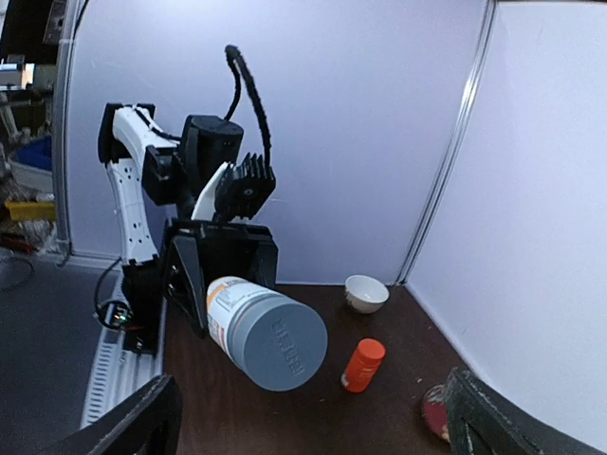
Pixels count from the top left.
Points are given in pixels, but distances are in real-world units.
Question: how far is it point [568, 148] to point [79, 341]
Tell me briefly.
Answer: Just about 42.6 inches.

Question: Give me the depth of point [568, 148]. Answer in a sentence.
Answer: It's 20.9 inches away.

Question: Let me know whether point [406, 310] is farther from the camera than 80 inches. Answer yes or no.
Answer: no

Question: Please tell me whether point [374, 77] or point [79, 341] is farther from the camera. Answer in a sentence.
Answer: Point [374, 77] sits farther back.

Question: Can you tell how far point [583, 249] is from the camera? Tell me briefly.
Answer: Close to 19.2 inches.

